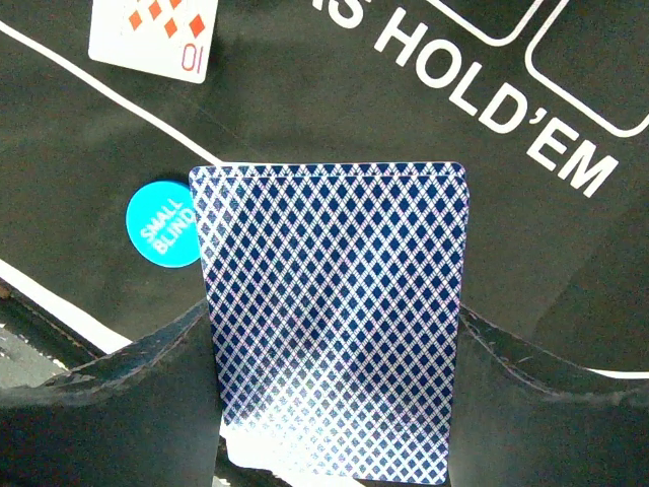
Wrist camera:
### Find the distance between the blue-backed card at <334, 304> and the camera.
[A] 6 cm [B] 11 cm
[B] 11 cm

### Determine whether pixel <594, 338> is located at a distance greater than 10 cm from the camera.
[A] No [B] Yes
[B] Yes

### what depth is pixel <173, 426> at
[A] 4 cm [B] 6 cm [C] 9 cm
[C] 9 cm

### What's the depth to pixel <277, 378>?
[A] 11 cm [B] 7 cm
[A] 11 cm

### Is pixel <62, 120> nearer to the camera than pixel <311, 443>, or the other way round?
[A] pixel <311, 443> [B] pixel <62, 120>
[A] pixel <311, 443>

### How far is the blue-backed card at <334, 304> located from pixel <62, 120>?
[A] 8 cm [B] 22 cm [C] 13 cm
[B] 22 cm

